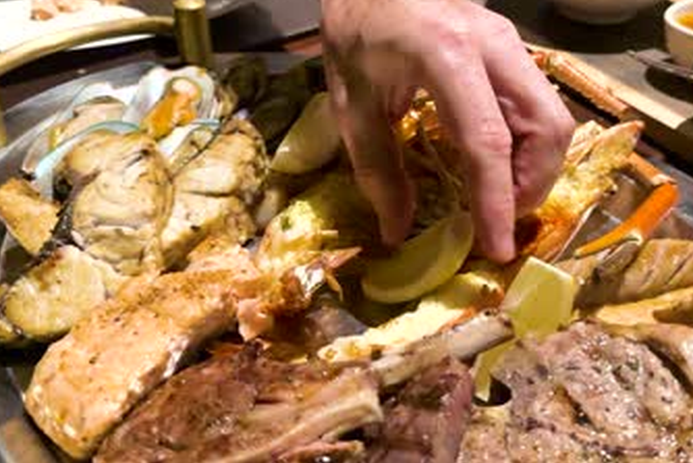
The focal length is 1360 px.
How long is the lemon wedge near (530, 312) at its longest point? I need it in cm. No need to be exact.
7

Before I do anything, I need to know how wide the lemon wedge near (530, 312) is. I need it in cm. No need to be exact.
3

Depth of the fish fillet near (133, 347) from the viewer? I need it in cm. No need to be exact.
58

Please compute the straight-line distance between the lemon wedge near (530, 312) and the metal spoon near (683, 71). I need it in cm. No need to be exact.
29

